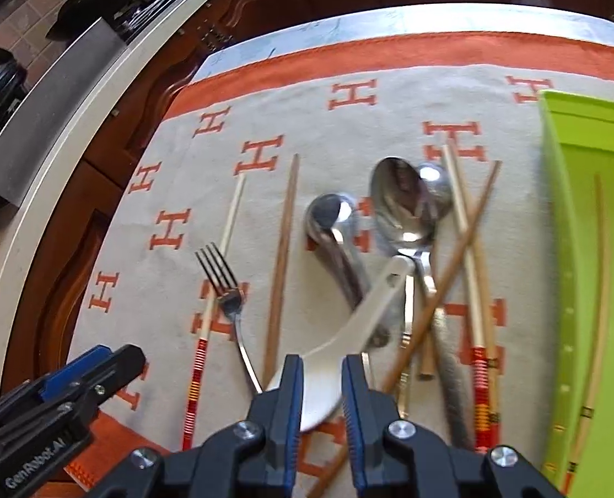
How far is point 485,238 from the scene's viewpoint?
0.635 feet

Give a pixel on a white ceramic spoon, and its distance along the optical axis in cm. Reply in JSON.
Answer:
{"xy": [353, 317], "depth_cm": 18.7}

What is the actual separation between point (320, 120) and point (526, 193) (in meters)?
0.192

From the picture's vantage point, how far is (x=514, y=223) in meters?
0.189

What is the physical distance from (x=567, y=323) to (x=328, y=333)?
0.467ft

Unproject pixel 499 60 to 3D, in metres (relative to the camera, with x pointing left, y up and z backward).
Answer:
(-0.188, 0.195, -0.259)

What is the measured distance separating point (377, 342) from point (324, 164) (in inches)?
5.98

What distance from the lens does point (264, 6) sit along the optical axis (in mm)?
778

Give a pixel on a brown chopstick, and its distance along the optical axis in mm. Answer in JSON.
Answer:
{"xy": [280, 256], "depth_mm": 246}

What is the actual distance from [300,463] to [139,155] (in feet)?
1.716

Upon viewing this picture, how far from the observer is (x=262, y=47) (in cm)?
44.5

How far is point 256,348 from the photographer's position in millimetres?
221

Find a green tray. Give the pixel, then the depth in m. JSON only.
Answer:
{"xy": [590, 135], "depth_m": 0.175}

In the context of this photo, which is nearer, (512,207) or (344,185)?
(512,207)

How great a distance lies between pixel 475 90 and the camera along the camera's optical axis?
0.251 metres

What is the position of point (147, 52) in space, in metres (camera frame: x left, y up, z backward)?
(0.274, 0.345, -0.463)

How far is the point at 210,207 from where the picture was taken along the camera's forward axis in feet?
0.995

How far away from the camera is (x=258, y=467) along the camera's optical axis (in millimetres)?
67

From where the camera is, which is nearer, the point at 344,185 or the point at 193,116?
the point at 344,185

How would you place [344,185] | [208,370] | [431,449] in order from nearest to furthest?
[431,449], [208,370], [344,185]
